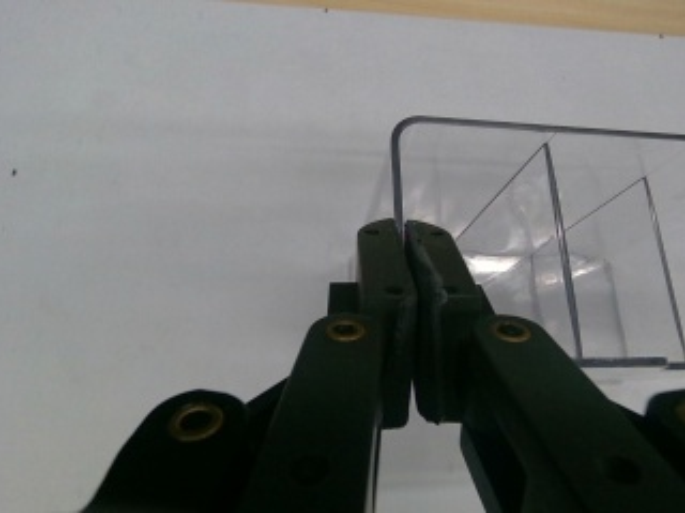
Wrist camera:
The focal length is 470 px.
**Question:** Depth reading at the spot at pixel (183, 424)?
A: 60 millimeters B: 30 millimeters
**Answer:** A

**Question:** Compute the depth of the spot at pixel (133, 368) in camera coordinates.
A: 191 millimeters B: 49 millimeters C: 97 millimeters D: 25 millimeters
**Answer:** A

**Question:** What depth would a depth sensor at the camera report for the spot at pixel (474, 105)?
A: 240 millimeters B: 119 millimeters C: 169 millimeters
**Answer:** A

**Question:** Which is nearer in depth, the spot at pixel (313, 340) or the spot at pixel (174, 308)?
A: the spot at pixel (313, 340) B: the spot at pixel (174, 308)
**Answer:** A

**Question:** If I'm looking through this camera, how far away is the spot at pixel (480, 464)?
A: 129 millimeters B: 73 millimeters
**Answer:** B

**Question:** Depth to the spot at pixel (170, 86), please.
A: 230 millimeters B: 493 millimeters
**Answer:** A

